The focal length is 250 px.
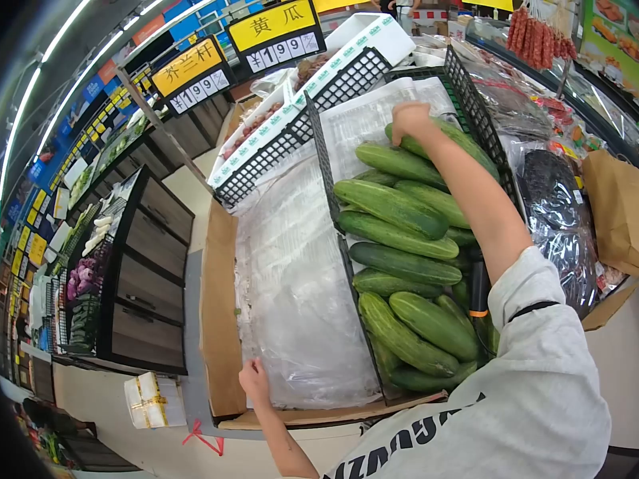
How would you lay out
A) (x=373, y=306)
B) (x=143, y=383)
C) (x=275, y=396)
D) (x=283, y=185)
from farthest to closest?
(x=143, y=383) > (x=283, y=185) > (x=275, y=396) > (x=373, y=306)

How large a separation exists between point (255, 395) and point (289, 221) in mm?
470

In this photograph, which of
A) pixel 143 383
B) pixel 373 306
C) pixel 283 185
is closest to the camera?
pixel 373 306

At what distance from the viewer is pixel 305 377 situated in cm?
43.6

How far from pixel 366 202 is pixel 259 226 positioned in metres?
0.498

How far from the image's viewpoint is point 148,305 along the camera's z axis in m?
1.420

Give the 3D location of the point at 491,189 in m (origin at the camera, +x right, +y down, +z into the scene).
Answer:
(0.201, -0.060, 0.235)

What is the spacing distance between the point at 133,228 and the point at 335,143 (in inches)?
68.07

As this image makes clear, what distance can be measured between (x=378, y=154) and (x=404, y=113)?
10.7 cm

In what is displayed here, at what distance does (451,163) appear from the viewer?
0.279 m

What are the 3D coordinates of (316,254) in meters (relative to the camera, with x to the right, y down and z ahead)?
(-0.007, 0.036, 0.580)

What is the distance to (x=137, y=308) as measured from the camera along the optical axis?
1287 millimetres

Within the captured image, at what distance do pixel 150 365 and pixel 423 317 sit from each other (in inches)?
68.04

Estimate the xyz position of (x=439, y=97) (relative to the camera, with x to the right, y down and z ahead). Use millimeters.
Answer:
(295, -370, 500)

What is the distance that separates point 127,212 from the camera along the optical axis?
1419mm

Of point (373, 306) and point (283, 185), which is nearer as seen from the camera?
point (373, 306)

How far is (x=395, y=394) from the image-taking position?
1.530ft

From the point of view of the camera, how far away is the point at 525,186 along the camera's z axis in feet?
1.261

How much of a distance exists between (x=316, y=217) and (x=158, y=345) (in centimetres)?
139.6

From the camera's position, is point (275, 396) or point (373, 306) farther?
point (275, 396)

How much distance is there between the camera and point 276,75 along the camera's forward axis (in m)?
1.031

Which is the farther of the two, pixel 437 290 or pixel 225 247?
pixel 225 247

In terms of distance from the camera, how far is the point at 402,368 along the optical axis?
1.375 ft
